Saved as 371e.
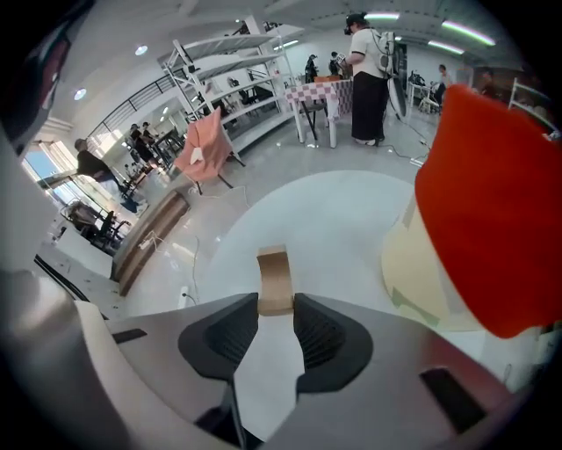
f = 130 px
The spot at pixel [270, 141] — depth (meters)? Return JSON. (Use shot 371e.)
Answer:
{"estimate_m": 1.98}
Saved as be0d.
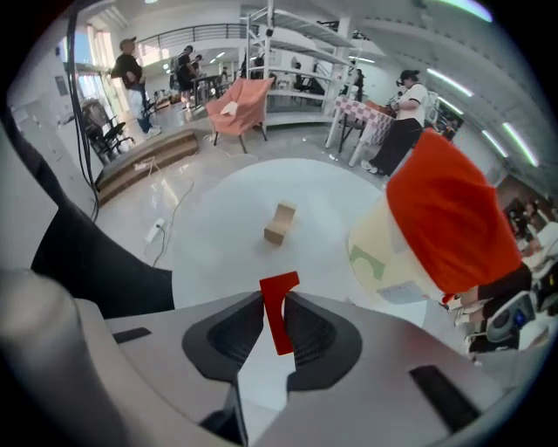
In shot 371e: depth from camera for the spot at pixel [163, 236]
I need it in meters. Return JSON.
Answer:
{"estimate_m": 1.43}
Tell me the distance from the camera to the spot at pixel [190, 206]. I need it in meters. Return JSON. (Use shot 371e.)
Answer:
{"estimate_m": 1.64}
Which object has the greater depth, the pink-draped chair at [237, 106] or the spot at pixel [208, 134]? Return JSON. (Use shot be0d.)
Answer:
{"estimate": "spot at pixel [208, 134]"}
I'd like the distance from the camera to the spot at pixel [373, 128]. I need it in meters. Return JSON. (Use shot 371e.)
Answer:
{"estimate_m": 1.12}
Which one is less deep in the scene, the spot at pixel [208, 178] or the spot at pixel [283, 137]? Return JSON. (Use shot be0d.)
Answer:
{"estimate": "spot at pixel [208, 178]"}
